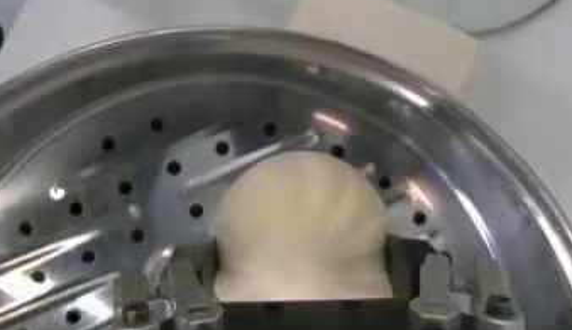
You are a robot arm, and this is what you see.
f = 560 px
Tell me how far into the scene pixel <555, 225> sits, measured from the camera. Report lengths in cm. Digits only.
21.0

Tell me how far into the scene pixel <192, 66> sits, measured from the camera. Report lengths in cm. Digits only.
24.1

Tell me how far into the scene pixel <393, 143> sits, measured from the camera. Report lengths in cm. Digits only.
25.7

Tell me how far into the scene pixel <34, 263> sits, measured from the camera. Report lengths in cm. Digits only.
26.1

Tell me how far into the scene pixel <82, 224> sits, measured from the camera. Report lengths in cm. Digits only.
26.3

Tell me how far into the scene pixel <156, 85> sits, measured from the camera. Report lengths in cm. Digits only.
25.3

